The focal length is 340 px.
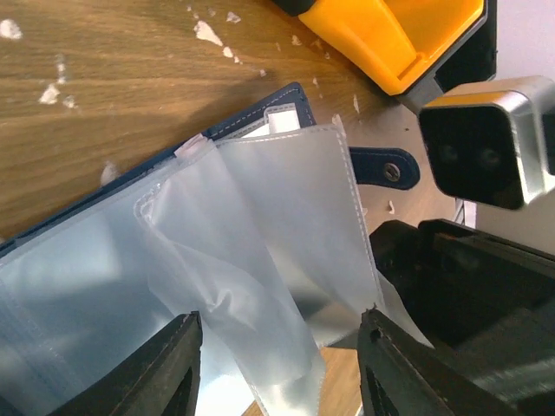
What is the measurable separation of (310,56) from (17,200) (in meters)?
0.16

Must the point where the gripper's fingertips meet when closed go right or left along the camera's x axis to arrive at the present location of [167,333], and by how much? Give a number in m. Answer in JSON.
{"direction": "left", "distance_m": 0.026}

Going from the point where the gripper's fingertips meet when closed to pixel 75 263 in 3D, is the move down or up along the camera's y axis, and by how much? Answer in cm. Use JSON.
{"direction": "up", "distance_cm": 2.0}

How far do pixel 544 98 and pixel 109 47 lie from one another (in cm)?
13.3

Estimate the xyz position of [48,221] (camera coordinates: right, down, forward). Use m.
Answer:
(-0.060, 0.003, 0.089)

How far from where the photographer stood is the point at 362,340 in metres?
0.09

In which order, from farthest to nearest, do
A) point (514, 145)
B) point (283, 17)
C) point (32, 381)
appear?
point (283, 17) → point (514, 145) → point (32, 381)

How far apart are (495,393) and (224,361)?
0.289ft

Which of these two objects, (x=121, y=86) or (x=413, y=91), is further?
(x=413, y=91)

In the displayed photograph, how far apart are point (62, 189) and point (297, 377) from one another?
106 millimetres

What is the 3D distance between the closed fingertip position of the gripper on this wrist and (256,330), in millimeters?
32

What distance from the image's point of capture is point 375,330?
0.269 ft

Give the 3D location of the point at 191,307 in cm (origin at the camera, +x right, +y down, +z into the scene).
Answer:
(-2.9, 3.2, 11.4)

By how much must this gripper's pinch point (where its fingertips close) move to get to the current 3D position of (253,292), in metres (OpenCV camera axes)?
(-0.009, -0.004, 0.031)

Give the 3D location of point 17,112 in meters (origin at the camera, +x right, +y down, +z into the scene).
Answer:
(-0.064, -0.025, 0.083)

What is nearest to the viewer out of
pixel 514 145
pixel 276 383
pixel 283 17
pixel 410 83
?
pixel 514 145

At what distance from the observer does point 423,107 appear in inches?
5.31

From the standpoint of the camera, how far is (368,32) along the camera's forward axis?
0.537ft

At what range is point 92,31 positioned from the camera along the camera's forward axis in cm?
9.7

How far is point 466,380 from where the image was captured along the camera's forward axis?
57 mm

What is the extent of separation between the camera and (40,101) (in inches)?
3.43

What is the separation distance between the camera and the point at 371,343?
84 mm

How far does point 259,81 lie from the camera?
15.8cm

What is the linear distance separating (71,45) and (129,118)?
0.02 meters

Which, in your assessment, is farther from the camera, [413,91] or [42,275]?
[413,91]

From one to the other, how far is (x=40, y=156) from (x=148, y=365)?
0.06 metres

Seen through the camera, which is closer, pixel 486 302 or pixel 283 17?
pixel 486 302
